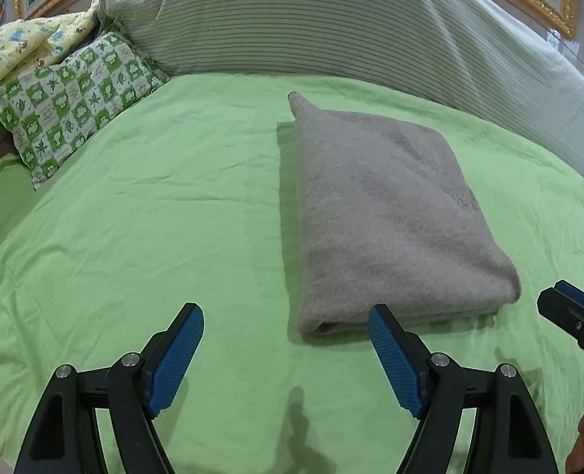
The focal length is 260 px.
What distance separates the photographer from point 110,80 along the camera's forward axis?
340 millimetres

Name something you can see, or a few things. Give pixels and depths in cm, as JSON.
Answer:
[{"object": "green bedsheet", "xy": [143, 228], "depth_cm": 25.2}]

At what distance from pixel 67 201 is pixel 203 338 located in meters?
0.296

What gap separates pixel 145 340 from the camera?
0.598 ft

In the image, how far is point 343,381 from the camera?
0.575 feet

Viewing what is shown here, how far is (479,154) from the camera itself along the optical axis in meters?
0.366

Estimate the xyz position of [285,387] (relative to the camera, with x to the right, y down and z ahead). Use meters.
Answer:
(-0.005, 0.112, 0.171)

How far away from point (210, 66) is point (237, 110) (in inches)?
6.36

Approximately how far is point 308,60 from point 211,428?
0.522 meters

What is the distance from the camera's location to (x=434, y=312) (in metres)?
0.183

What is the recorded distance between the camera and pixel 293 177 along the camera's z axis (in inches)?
12.15

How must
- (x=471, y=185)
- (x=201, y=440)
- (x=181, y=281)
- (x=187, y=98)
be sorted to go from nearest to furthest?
(x=201, y=440) < (x=181, y=281) < (x=471, y=185) < (x=187, y=98)

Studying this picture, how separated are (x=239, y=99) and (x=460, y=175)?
348 millimetres

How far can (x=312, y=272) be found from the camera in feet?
0.622

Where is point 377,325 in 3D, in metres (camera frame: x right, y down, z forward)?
(0.037, 0.038, 0.104)

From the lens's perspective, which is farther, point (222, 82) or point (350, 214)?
point (222, 82)

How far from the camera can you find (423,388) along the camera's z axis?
0.208 feet

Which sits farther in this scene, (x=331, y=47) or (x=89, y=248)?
(x=331, y=47)
